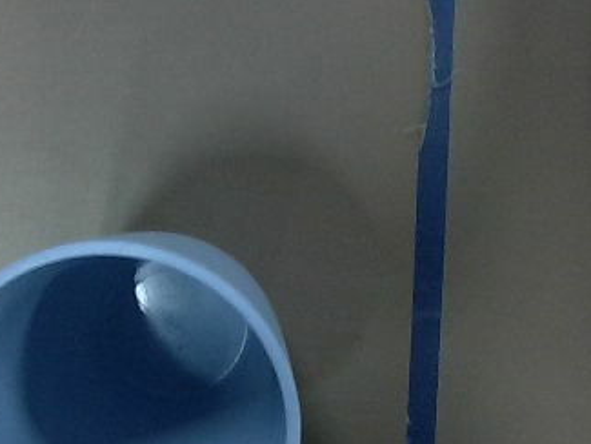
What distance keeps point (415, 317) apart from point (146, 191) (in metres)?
0.098

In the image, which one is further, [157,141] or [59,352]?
[157,141]

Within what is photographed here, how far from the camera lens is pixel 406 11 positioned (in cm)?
27.0

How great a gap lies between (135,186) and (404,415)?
118 mm

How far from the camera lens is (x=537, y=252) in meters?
0.278

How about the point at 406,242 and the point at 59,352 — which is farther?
the point at 406,242

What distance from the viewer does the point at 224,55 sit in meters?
0.270

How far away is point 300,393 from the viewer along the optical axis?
0.924ft

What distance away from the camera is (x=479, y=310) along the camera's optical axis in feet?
0.916

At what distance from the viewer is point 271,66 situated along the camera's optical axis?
27.1cm

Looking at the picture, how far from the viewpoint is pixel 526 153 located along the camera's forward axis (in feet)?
0.900

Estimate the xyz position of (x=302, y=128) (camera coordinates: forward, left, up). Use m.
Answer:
(0.273, -0.002, 0.030)

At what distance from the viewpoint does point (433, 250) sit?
0.277 m

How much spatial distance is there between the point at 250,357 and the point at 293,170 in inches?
2.49

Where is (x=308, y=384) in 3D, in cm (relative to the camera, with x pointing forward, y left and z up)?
(28.1, -0.4, -5.5)

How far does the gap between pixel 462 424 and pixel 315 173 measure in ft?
0.324

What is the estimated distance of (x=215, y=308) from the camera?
0.277 metres

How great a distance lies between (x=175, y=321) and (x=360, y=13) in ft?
0.381

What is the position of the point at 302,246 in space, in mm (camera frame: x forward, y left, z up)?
(277, -2, -8)

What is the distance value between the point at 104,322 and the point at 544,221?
148 mm

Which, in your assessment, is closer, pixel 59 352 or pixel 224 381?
pixel 59 352
